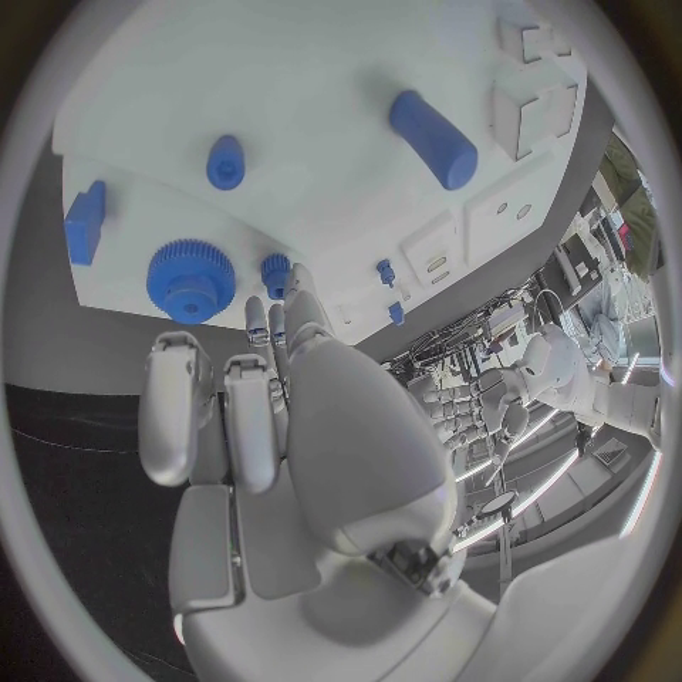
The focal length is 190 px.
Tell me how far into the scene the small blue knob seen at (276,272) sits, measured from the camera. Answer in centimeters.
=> 12.3 centimeters or so.
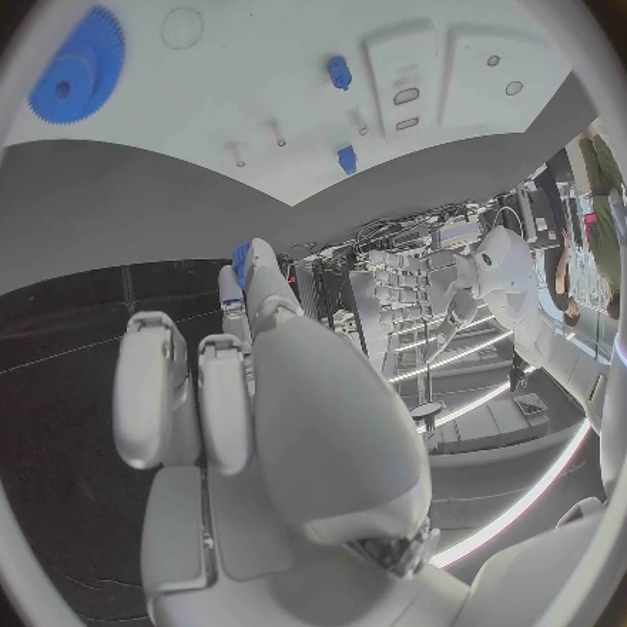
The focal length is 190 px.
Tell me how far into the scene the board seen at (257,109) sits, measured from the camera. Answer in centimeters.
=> 11.4 centimeters or so.
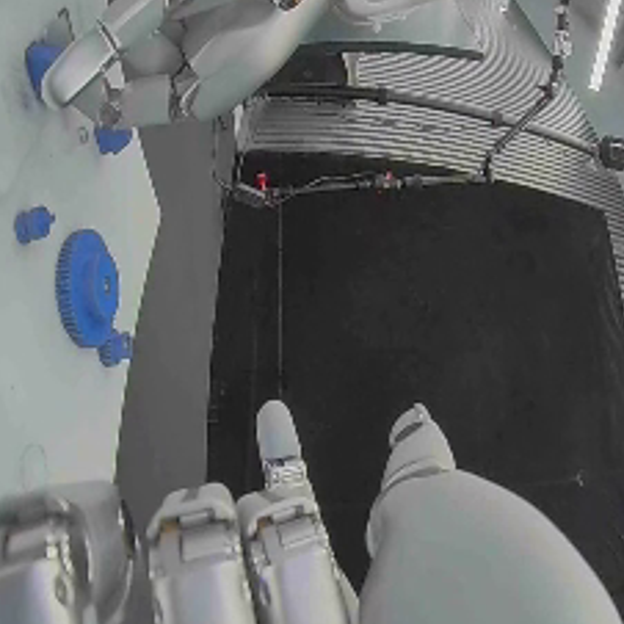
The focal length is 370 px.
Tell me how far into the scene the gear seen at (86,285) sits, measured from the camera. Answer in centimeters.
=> 22.3 centimeters or so.
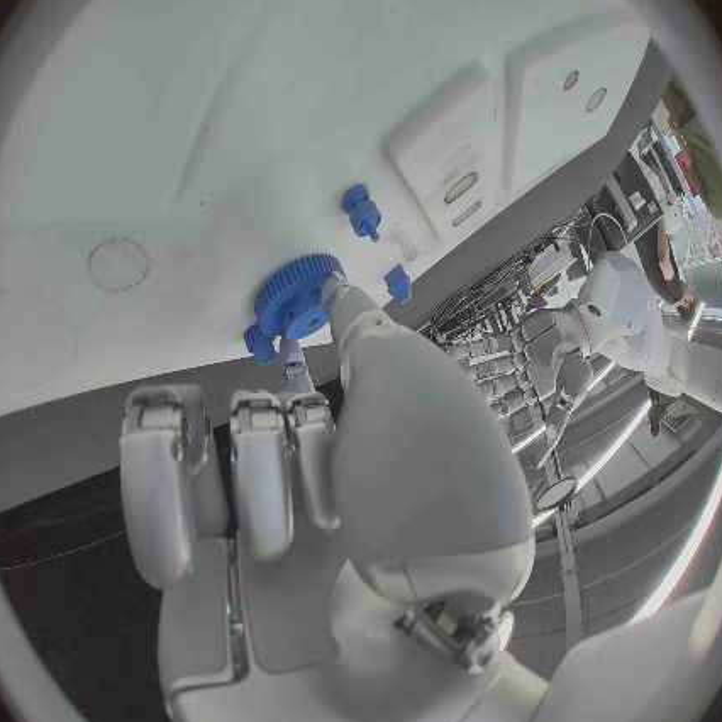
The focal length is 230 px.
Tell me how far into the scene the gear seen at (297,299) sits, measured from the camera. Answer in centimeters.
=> 12.1 centimeters or so.
